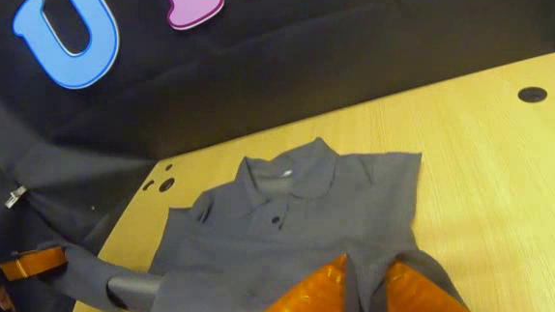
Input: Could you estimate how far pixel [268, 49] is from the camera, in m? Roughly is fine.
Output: 0.52 m
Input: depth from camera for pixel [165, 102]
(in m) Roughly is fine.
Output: 0.65 m
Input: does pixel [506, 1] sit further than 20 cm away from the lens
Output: yep
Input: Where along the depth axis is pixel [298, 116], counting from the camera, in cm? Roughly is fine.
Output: 67 cm
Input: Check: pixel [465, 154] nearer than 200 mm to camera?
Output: nope
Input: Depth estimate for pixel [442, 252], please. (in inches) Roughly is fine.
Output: 12 in
